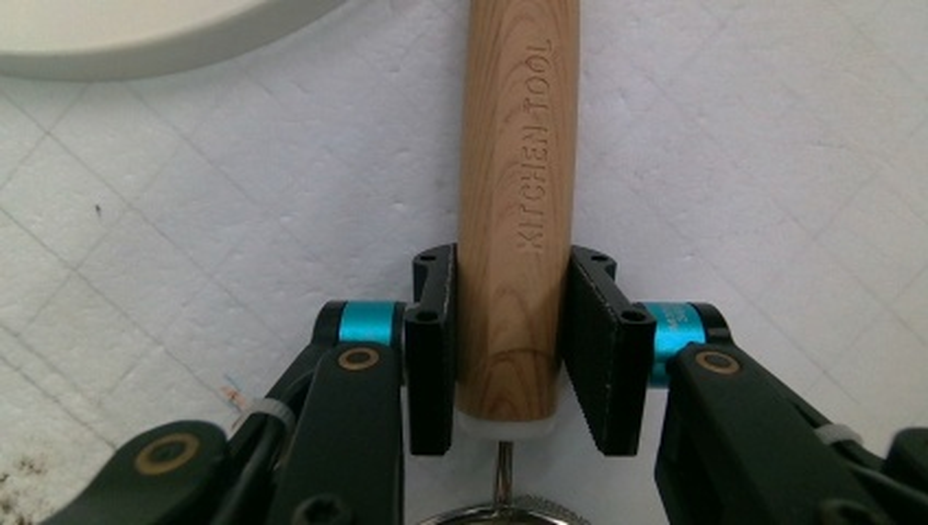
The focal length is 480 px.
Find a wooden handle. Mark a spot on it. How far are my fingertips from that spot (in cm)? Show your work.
Where the fingertips would meet: at (504, 293), depth ≈ 11.4 cm
Wooden handle: at (524, 49), depth ≈ 8.4 cm
Ahead = object depth - fingertip depth = 8.4 - 11.4 = -3.0 cm
Right of the fingertips ≈ 0.1 cm
Down from the fingertips ≈ -4.5 cm
Distance = sqrt(ahead^2 + right^2 + down^2) = sqrt((-3.0)^2 + 0.1^2 + (-4.5)^2) = 5.4 cm
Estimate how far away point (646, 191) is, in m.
0.108
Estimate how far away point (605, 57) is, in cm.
10.6
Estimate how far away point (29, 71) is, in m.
0.102
